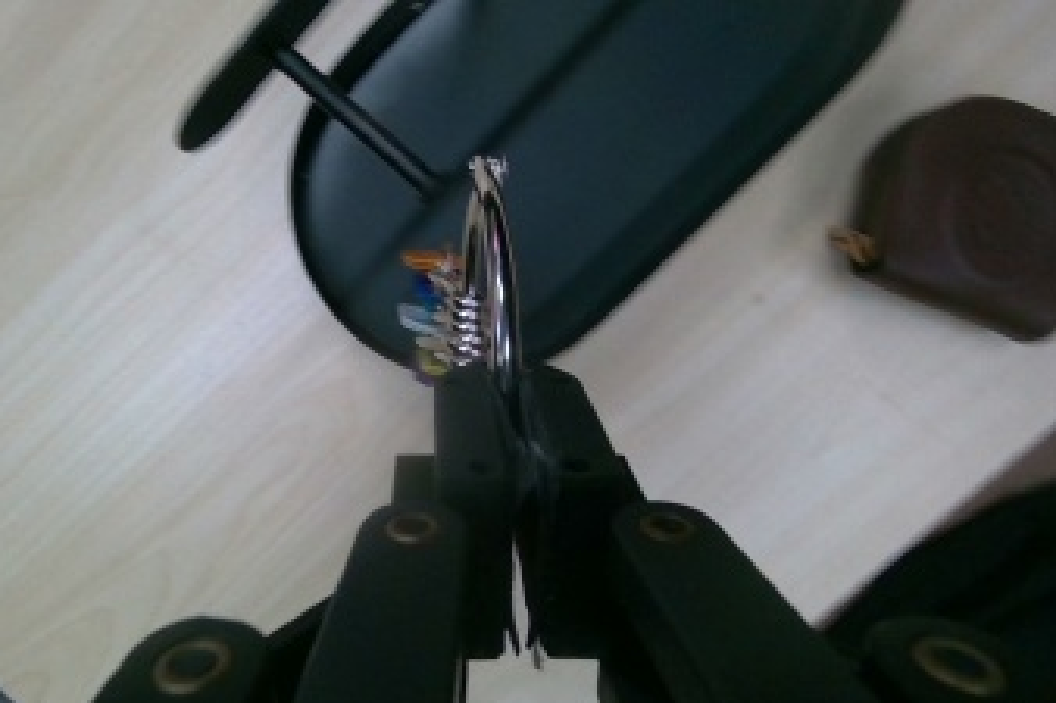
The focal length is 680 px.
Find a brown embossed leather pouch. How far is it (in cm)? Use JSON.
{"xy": [973, 235], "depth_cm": 28.1}
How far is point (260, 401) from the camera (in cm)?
31.8
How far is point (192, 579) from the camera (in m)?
0.331
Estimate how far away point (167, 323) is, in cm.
31.1
